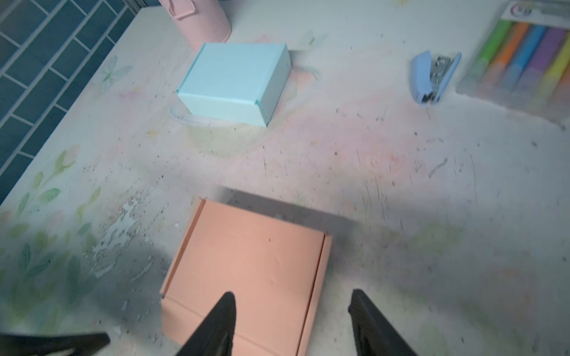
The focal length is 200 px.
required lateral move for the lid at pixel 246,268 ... left
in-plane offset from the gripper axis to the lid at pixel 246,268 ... left 0.039 m; down 0.065 m
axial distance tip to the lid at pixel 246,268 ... 0.078 m
